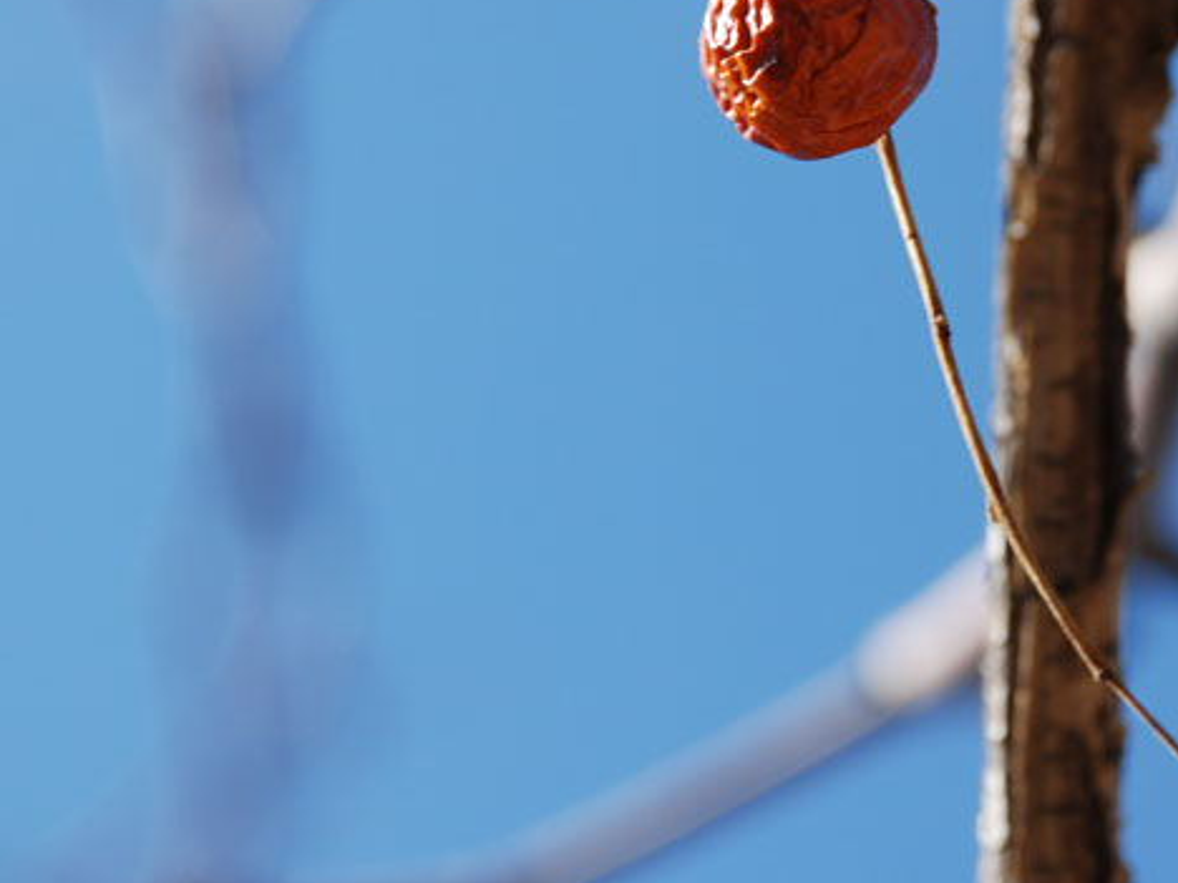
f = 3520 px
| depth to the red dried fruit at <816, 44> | 21 centimetres |
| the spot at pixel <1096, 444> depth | 26 centimetres |
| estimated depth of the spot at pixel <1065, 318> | 26 centimetres |
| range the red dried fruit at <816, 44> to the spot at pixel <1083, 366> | 6 centimetres |
